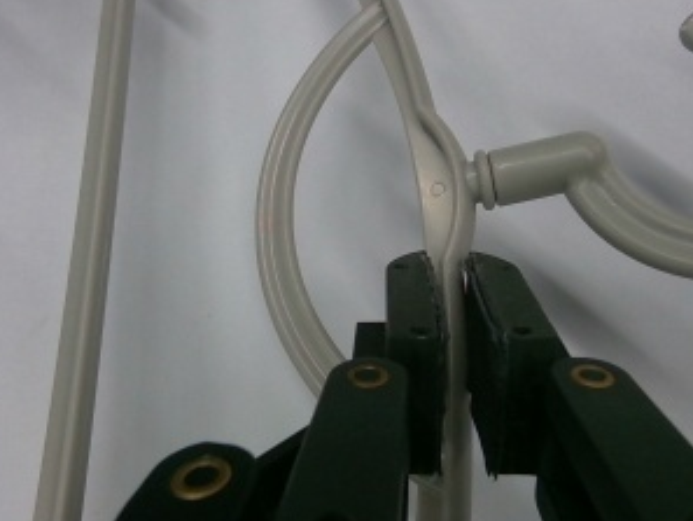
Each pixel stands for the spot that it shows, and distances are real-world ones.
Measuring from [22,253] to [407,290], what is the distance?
5.61 inches

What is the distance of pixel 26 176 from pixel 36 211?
1.4 centimetres

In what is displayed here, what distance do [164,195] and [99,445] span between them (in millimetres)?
76

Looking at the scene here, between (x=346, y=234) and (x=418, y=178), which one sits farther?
(x=346, y=234)

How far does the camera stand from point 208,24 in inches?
7.42

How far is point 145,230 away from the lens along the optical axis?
166 mm

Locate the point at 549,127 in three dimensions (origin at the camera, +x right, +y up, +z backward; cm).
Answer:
(6.3, 4.1, -15.1)

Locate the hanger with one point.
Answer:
[439, 204]

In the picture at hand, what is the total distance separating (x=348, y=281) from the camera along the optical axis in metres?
0.149

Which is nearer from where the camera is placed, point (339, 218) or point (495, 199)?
point (495, 199)

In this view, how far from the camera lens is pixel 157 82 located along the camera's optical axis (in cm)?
18.4

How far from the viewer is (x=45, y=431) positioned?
0.149 m

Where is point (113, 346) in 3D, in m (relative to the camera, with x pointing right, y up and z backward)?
(-0.067, -0.025, -0.156)

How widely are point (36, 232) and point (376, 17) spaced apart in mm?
131

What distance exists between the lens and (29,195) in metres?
0.179

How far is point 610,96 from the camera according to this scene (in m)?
0.150

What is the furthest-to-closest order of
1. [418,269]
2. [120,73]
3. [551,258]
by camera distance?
[120,73], [551,258], [418,269]

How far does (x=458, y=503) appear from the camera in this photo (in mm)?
84
